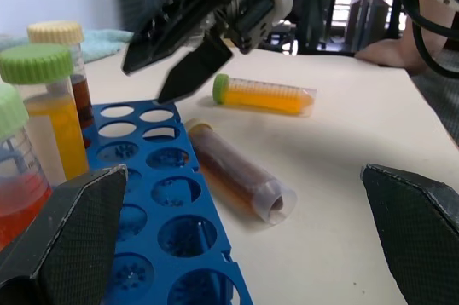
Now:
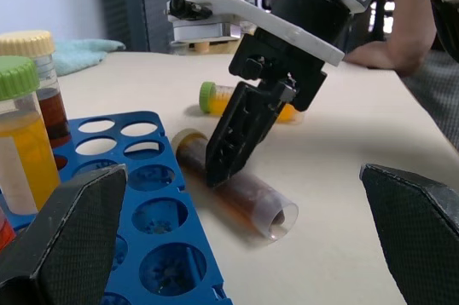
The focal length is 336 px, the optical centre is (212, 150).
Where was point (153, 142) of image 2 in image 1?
[169, 128]
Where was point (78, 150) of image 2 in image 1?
[100, 132]
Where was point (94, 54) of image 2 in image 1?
[112, 43]
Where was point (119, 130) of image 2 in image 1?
[138, 116]
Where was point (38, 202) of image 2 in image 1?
[68, 176]
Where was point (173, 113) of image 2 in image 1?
[187, 103]
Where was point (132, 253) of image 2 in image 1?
[151, 221]
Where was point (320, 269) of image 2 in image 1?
[318, 247]
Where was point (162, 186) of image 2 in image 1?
[177, 167]
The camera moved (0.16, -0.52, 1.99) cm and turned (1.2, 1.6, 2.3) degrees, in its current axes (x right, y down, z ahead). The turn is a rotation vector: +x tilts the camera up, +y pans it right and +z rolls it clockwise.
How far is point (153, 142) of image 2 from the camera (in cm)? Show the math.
Match in image 1: (169, 128)
Lens distortion: small
With the camera's turn undone = (169, 128) rotated by (-1.2, -1.6, -2.3) degrees = (159, 137)
Disparity in x = 159 − 153 = 6 px, too small to triangulate
Depth by eye ≈ 24.6 cm
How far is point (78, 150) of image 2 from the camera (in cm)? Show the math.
Match in image 1: (100, 132)
Lens distortion: small
With the camera's turn undone = (100, 132) rotated by (-1.2, -1.6, -2.3) degrees = (89, 144)
Disparity in x = 89 − 78 = 11 px
Pixels from centre = 89 − 212 = -123 px
Depth = (focal length × move right − pixels from centre × move ahead) ÷ disparity = (336 × 0.16 − (-123) × 1.99) ÷ 11 = (53.76 − (-244.77)) ÷ 11 = 298.53 ÷ 11 = 27.1 cm
